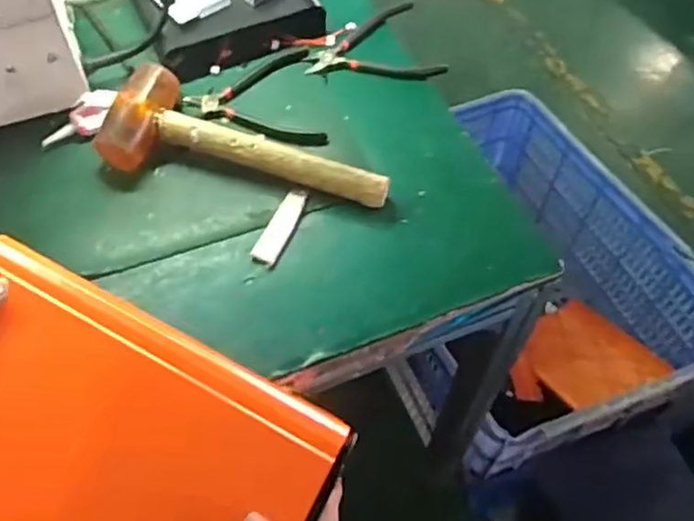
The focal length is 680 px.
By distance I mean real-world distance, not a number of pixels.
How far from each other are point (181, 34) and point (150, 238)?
241mm

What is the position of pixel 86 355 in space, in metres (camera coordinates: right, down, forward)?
(-0.172, 0.063, 0.437)

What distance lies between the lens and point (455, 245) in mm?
602

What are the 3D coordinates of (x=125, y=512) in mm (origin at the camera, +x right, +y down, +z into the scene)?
(-135, 152, 406)

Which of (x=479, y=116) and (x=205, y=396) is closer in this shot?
(x=205, y=396)

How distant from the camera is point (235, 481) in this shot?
0.420m

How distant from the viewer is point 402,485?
1199 mm

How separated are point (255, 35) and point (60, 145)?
241 mm

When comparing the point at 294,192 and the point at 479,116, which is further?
the point at 479,116

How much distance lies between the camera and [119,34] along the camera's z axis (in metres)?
0.773

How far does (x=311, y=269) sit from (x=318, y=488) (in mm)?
220

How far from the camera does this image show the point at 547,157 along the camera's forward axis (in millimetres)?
1326

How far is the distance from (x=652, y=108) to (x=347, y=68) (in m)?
1.538

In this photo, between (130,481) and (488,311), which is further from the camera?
(488,311)

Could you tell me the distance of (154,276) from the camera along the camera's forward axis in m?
0.591

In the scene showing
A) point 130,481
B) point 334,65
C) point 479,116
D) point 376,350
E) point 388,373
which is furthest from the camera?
point 479,116

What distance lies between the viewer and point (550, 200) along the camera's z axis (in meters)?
1.366

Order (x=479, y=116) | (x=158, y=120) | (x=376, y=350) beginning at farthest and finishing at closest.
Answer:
(x=479, y=116), (x=158, y=120), (x=376, y=350)

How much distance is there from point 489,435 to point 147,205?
1.988 feet

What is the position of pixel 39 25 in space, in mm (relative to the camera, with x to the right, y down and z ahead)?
(-280, -214, 583)

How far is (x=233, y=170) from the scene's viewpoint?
65.0cm

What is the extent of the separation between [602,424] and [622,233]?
330 mm

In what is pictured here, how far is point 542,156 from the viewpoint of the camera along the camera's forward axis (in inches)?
52.82
